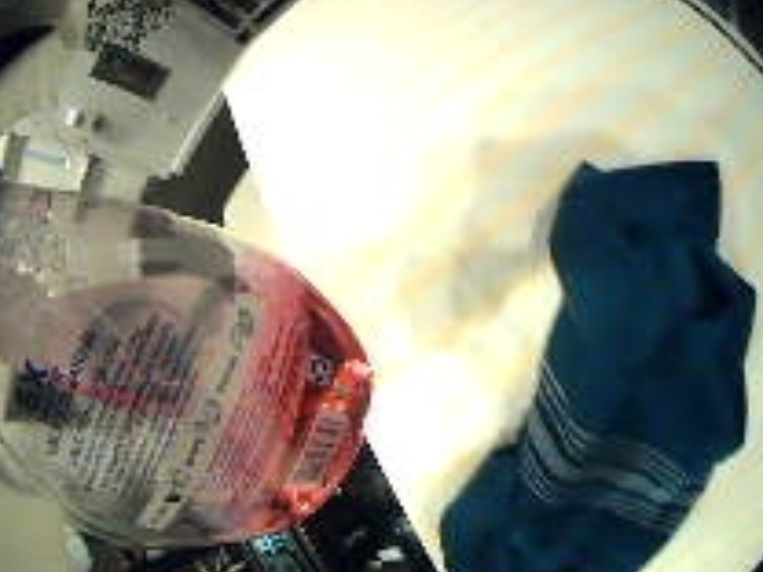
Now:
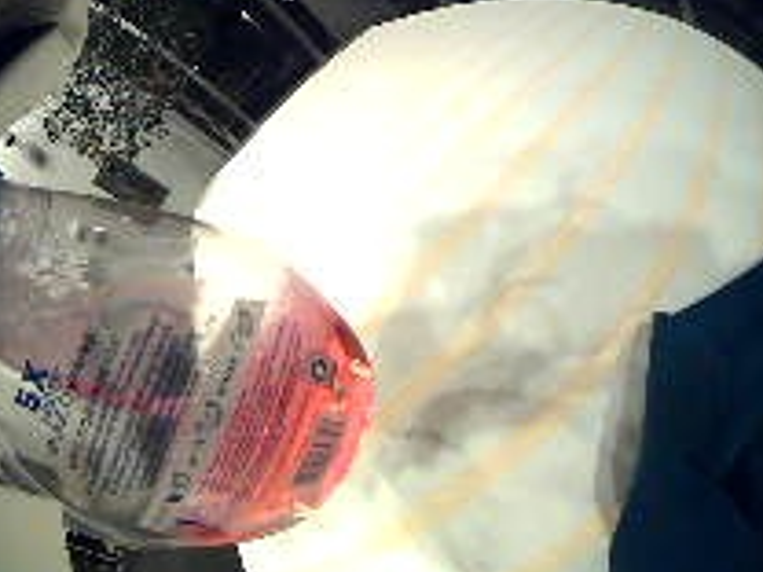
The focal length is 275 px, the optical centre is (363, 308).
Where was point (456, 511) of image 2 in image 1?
[473, 254]
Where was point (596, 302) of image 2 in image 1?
[555, 159]
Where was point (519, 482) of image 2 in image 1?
[507, 238]
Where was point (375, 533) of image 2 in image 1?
[425, 274]
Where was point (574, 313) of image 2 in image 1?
[542, 162]
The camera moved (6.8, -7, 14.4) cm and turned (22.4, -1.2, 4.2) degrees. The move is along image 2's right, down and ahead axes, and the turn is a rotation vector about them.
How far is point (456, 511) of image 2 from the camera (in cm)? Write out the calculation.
Match in image 1: (473, 254)
Lens distortion: too large to triangulate
Estimated depth ≈ 12.6 cm
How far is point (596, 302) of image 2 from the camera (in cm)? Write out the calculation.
Match in image 1: (555, 159)
Lens distortion: too large to triangulate
Estimated depth ≈ 12.8 cm
